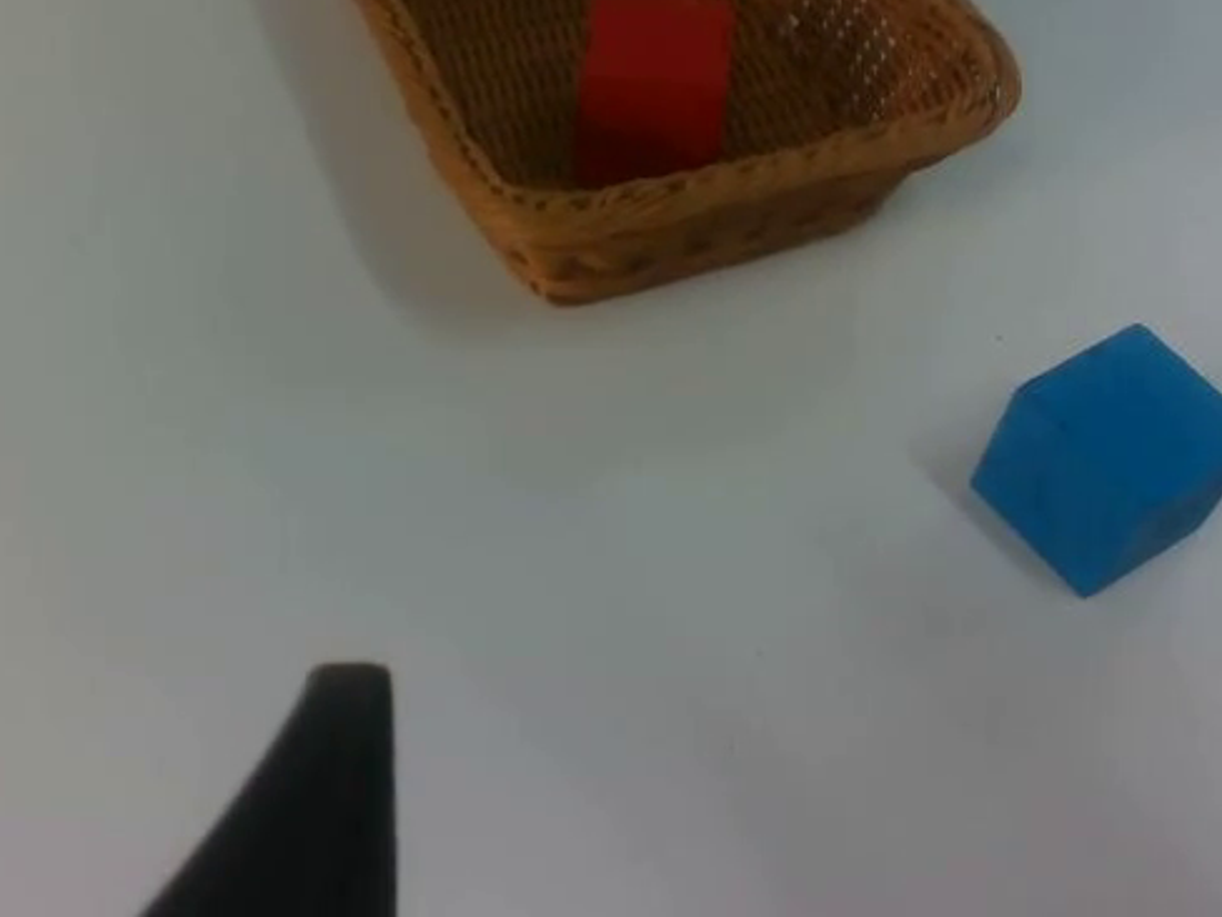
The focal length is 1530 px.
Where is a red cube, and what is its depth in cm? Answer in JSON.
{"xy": [657, 71], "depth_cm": 50.5}
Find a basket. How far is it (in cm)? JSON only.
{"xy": [867, 71], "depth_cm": 55.9}
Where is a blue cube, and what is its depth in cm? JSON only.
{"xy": [1103, 467], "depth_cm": 42.5}
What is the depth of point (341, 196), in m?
0.56
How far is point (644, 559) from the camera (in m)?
0.46
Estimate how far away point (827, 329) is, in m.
0.52
